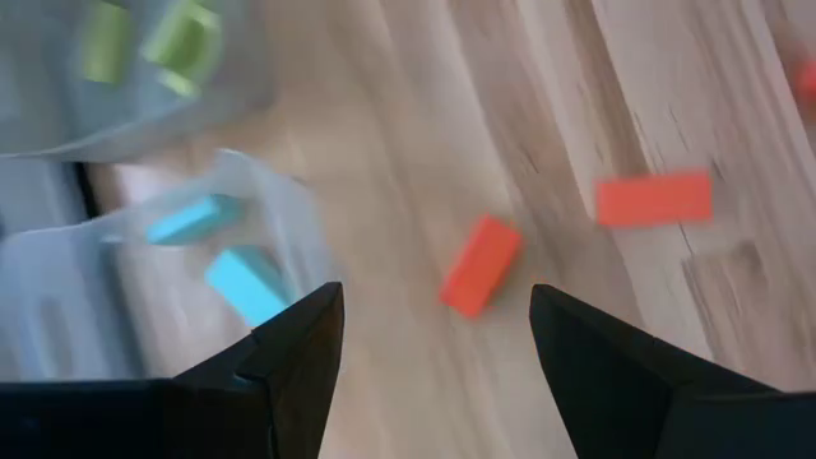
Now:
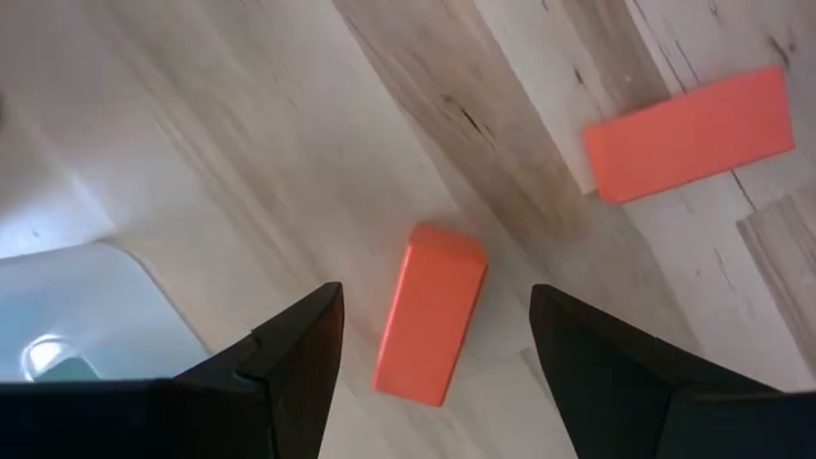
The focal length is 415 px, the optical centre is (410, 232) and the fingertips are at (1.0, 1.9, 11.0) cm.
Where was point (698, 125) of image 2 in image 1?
[661, 194]
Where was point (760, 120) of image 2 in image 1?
[696, 199]
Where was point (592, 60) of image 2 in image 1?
[609, 147]
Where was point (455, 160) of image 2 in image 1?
[518, 182]
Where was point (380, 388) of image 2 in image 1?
[443, 301]
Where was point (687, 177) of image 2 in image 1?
[651, 221]
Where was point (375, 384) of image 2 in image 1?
[440, 299]
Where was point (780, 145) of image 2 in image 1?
[706, 216]
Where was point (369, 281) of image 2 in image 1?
[448, 242]
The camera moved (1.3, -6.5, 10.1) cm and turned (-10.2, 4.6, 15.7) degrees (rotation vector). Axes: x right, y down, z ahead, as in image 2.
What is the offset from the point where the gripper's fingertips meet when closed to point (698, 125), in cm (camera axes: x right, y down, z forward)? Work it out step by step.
Match in image 1: (661, 194)
Lens distortion: small
With the camera's turn undone = (661, 194) rotated by (10.2, -4.6, -15.7) degrees = (599, 58)
Disparity in x = 599 - 698 = -99 px
Pixels from centre = 599 - 410 = 189 px
Depth = (focal length * move right - pixels from centre * move ahead) / disparity = (415 * 1.3 - 189 * 10.1) / (-99) = (539.5 - 1908.9) / (-99) = -1369.4 / (-99) = 13.8 cm
Right of the camera = (x - centre x) * depth / focal length = (698 - 410) * 13.8 / 415 = 9.6 cm
Down from the camera = (y - centre y) * depth / focal length = (125 - 232) * 13.8 / 415 = -3.6 cm
From the fingertips = (right, down, depth) - fingertips = (9.6, -3.6, 13.8) - (1.0, 1.9, 11.0) = (8.6, -5.5, 2.8) cm
Is that point where the fingertips would close? no
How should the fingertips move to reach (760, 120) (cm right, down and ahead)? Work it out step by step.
Match in image 1: (696, 199)
Lens distortion: small
With the camera's turn undone = (696, 199) rotated by (10.2, -4.6, -15.7) degrees = (632, 55)
Disparity in x = 632 - 760 = -128 px
Pixels from centre = 632 - 410 = 222 px
Depth = (focal length * move right - pixels from centre * move ahead) / disparity = (415 * 1.3 - 222 * 10.1) / (-128) = (539.5 - 2242.2) / (-128) = -1702.7 / (-128) = 13.3 cm
Right of the camera ~ 11.4 cm
Down from the camera ~ -3.7 cm
From the fingertips = (right, down, depth) - fingertips = (11.4, -3.7, 13.3) - (1.0, 1.9, 11.0) = (10.4, -5.6, 2.3) cm
Is that point where the fingertips would close? no
